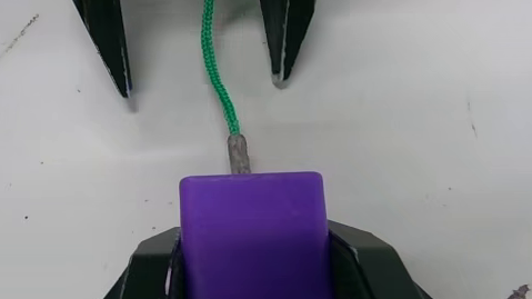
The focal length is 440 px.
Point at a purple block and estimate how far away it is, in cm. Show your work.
Pixel: (253, 228)
Edge pixels: (183, 250), (327, 244)
Apparent size = sqrt((327 - 183)^2 + (250 - 244)^2) = 144 px
Actual size ≈ 2.7 cm
Depth = focal length * actual size / apparent size = 440 * 2.7 / 144 = 8.2 cm
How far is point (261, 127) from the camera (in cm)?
11.7
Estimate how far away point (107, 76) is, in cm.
12.3
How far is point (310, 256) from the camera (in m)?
0.08
